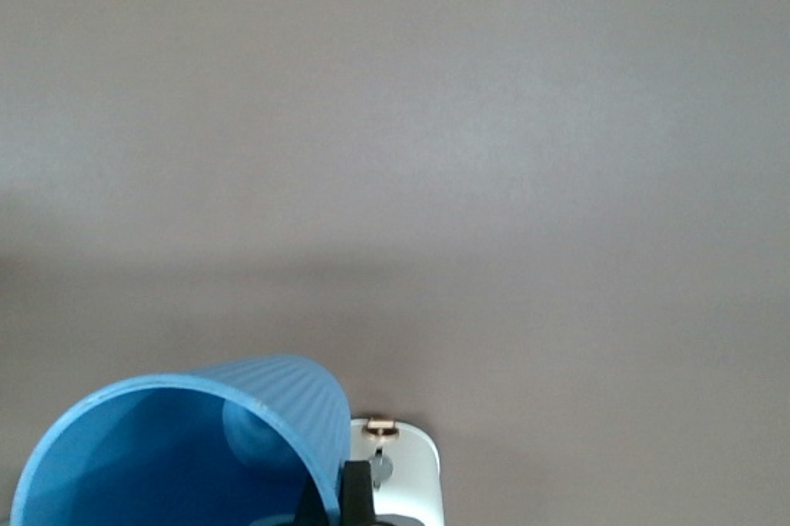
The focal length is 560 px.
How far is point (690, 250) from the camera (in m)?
0.563
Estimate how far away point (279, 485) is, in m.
0.237
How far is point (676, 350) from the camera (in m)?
0.584
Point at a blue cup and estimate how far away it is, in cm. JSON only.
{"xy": [161, 458], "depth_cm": 18.9}
